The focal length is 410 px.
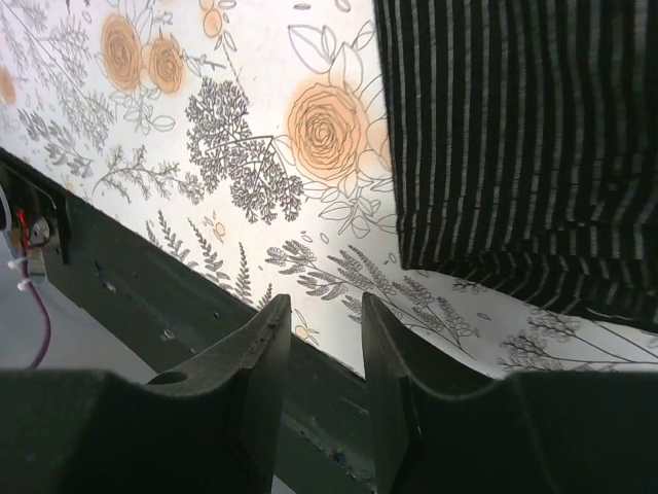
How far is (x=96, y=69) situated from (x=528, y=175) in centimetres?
26.0

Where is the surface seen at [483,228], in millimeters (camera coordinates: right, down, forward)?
(47, -7, 122)

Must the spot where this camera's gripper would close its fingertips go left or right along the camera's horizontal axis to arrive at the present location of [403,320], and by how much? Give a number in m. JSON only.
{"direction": "right", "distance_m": 0.033}

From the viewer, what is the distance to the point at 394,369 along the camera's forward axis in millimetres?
80

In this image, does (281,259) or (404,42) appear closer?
(404,42)

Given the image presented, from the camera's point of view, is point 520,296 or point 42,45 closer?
point 520,296

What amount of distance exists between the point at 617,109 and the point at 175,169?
21.1cm

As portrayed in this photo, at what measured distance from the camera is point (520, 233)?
0.384ft

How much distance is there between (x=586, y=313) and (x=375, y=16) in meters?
0.119

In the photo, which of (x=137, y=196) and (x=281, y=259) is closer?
(x=281, y=259)

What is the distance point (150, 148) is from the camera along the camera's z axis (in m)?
0.242

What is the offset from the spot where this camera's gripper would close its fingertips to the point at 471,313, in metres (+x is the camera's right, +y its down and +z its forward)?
(0.057, 0.005, 0.007)

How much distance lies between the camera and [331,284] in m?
0.193

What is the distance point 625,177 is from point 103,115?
0.282m

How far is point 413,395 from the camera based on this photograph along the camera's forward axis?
0.061 m

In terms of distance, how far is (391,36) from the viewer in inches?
4.99

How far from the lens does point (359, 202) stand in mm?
170

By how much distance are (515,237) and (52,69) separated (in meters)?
0.319

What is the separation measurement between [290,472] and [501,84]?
256 mm

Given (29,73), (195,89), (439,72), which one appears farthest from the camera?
(29,73)

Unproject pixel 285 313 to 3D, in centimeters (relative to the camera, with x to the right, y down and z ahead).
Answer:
(-1.4, 2.0, 13.0)

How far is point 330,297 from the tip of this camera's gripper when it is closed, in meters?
0.047

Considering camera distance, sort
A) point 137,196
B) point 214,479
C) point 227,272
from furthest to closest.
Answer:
point 137,196 > point 227,272 > point 214,479

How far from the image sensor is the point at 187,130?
21.7 cm

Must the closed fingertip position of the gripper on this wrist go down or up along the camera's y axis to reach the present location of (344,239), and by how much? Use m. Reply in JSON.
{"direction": "up", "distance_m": 0.025}

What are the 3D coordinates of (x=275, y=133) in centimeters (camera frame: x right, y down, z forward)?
(-2.5, -5.4, 18.4)

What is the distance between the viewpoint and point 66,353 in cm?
45.2
